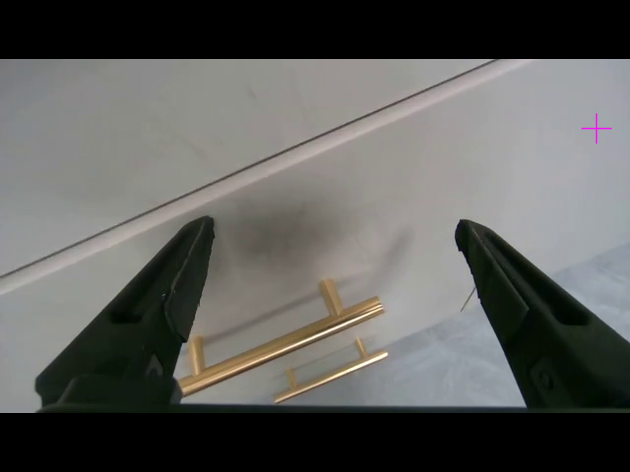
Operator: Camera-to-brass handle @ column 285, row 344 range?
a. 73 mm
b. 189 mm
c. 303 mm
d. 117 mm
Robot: b
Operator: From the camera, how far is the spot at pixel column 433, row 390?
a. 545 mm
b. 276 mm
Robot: a
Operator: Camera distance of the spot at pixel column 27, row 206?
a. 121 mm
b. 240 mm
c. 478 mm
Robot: a
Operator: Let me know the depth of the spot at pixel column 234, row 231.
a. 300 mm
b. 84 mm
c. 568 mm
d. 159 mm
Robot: d
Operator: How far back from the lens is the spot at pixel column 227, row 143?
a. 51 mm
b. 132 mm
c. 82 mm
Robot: b
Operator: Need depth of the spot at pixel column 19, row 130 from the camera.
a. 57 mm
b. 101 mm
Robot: b
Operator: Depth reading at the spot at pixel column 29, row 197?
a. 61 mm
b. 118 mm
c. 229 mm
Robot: b
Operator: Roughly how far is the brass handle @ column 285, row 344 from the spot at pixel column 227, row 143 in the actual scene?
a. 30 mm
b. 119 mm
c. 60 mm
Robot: b
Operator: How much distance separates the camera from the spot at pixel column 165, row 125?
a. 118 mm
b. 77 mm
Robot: a
